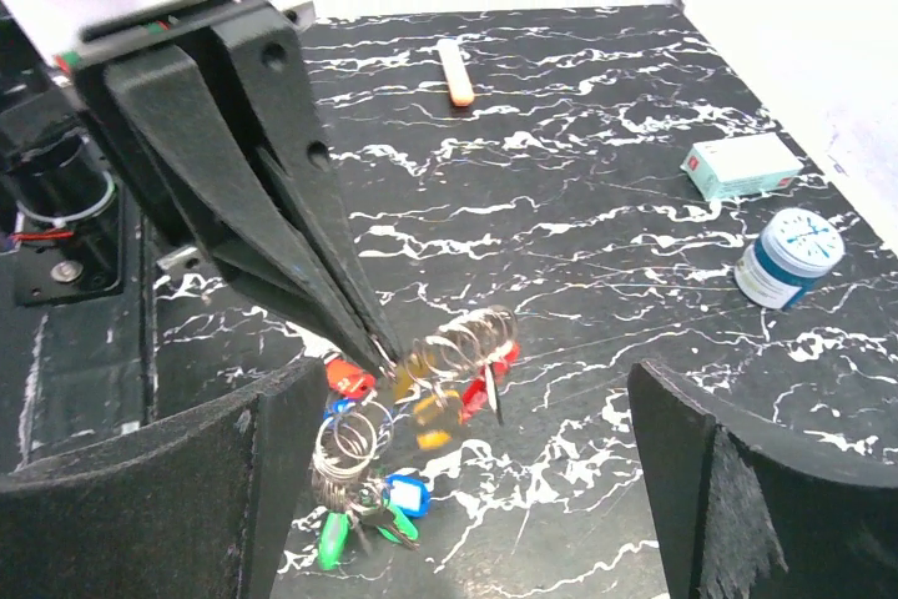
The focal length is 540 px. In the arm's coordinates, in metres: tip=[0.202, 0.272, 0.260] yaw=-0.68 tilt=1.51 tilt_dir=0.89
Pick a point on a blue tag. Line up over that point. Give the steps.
Blue tag: pixel (408, 493)
Spot straight below the gripper: (436, 559)
Error right in the picture: about -0.020 m
Error up in the picture: about 0.033 m
Picture right, in the arm's axes = (cos(yaw), sin(yaw)) = (cos(-0.68), sin(-0.68)) = (0.778, -0.629)
Picture up, in the arm's axes = (-sin(yaw), cos(yaw)) = (0.629, 0.778)
Move = error right * picture right + error up * picture up = -0.020 * (0.778, -0.629) + 0.033 * (0.629, 0.778) = (0.005, 0.038) m
Goal = tip + move = (0.202, 0.272) + (0.005, 0.038) = (0.207, 0.310) m
Distance to move = sqrt(0.005^2 + 0.038^2) = 0.038 m
Lined up to begin with (within 0.02 m)? 0.038 >= 0.02, so no
